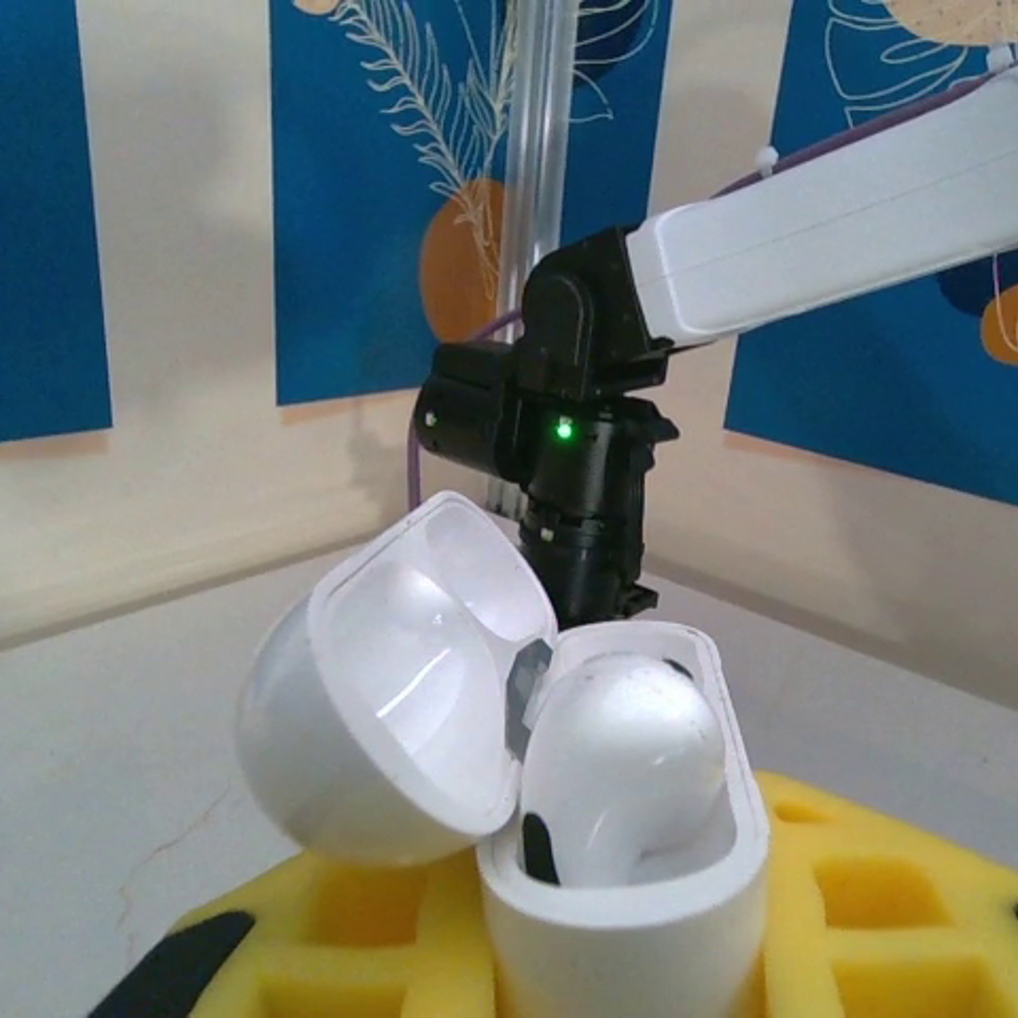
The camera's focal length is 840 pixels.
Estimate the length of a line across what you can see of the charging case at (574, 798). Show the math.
Actual size ≈ 4.0 cm
Edges: (317, 588), (758, 949)
Size in the image = √((758 − 317)² + (949 − 588)²) = 570 px
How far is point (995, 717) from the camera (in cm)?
58.1
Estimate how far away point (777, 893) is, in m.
0.063
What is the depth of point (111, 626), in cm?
56.0
